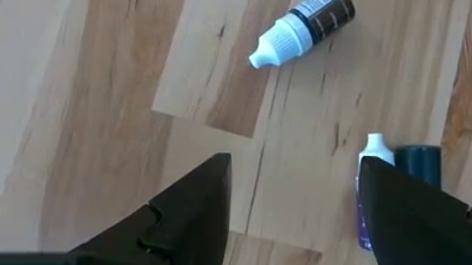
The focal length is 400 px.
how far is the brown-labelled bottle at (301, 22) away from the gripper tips 3.0 in
